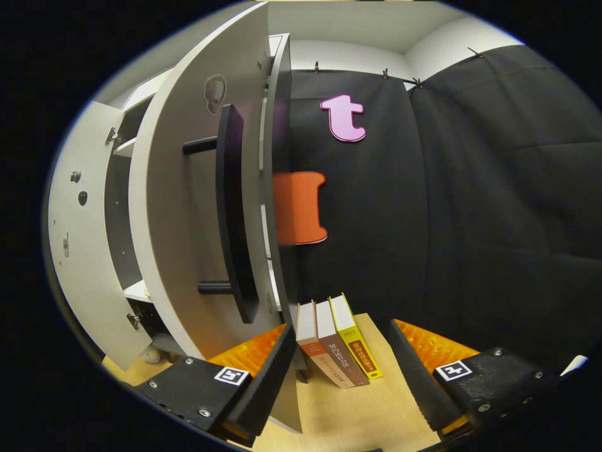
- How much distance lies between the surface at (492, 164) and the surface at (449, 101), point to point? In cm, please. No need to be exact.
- 43 cm
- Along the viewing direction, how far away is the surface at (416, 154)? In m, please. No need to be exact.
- Maybe 0.73 m.
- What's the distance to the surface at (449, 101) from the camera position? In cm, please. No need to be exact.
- It's about 55 cm away.
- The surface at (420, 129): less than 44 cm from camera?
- nope
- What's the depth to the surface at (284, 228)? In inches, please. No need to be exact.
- It's 15 in away.
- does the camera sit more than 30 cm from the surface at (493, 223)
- yep
